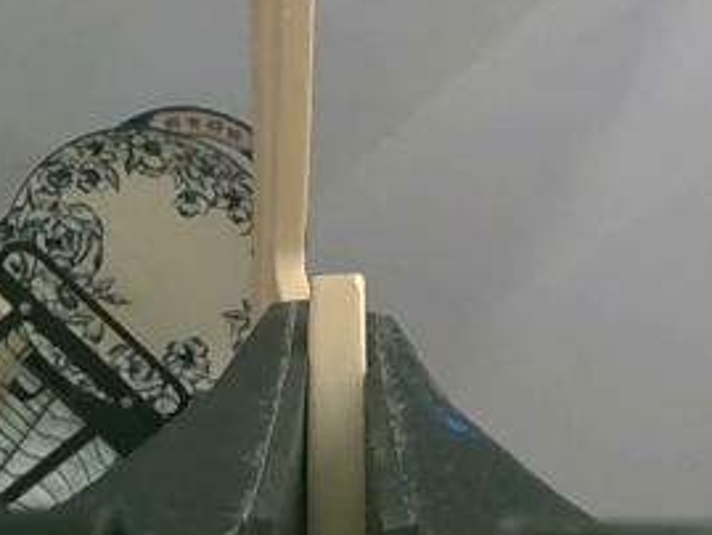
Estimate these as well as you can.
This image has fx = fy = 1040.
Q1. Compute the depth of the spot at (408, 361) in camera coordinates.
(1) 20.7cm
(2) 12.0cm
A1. (2) 12.0cm

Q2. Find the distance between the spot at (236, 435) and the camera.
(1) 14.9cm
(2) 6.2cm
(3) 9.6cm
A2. (3) 9.6cm

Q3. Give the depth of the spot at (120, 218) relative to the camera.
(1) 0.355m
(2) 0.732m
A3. (2) 0.732m

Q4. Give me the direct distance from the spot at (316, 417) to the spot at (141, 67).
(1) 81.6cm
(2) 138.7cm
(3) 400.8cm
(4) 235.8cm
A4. (1) 81.6cm

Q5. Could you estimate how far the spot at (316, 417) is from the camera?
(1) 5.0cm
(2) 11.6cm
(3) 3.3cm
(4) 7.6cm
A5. (2) 11.6cm

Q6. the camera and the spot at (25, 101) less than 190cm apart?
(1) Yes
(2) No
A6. (1) Yes

